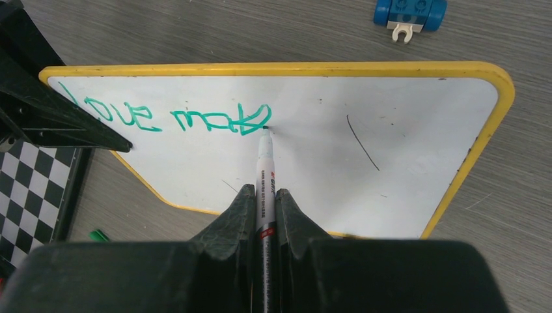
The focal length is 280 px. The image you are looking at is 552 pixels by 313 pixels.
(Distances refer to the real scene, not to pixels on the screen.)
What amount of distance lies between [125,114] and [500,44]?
34.0 centimetres

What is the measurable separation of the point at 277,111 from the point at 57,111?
17.4 cm

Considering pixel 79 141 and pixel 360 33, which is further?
pixel 360 33

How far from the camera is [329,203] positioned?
0.25 meters

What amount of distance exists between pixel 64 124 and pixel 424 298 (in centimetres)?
27.9

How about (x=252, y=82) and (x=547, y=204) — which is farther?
(x=547, y=204)

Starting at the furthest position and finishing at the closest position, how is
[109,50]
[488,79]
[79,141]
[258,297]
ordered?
[109,50] > [79,141] > [488,79] > [258,297]

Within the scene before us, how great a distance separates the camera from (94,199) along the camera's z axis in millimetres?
435

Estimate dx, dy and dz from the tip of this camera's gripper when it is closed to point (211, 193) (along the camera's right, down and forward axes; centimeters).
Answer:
(-6.2, 1.7, 14.9)

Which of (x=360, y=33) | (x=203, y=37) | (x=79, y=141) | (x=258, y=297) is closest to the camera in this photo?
(x=258, y=297)

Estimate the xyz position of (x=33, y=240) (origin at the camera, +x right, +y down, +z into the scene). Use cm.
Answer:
(-39.2, 13.2, 45.6)

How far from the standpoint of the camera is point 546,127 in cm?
25.6

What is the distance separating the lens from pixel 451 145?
154mm

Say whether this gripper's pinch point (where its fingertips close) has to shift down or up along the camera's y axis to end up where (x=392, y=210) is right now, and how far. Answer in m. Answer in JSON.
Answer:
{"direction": "down", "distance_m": 0.023}

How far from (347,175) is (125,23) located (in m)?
0.39

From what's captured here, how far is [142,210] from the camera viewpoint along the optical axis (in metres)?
0.41

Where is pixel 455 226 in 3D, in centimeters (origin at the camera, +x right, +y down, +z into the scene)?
(18.6, 6.8, 28.3)

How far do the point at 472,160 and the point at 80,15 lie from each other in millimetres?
533

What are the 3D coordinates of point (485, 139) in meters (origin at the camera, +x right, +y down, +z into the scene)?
(0.110, -0.011, 0.145)

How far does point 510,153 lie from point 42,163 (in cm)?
61.3

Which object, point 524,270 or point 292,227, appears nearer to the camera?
point 292,227

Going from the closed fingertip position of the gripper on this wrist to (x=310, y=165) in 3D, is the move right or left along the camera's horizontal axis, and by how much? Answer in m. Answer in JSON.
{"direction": "right", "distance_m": 0.030}

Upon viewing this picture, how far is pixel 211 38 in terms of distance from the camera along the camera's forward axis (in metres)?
0.36

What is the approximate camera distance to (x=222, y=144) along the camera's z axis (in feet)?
0.70

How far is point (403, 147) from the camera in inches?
6.52

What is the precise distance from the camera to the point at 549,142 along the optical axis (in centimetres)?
25.6

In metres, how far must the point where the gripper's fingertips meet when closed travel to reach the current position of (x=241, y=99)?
0.06
